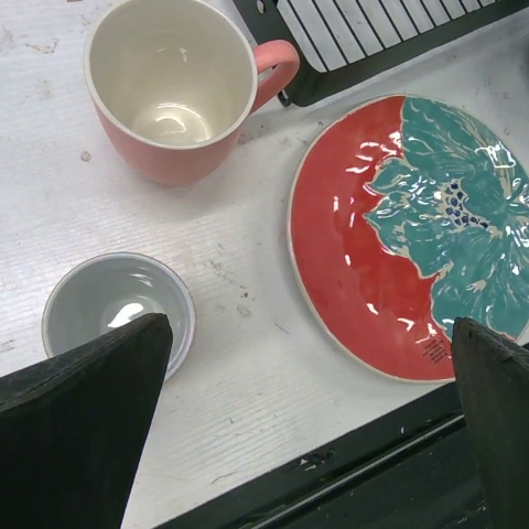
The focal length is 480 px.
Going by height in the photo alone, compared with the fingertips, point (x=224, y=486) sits lower.
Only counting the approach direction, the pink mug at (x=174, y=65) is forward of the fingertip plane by 19 centimeters.
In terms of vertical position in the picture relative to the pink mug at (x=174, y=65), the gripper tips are further down.
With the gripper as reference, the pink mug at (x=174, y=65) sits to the left.
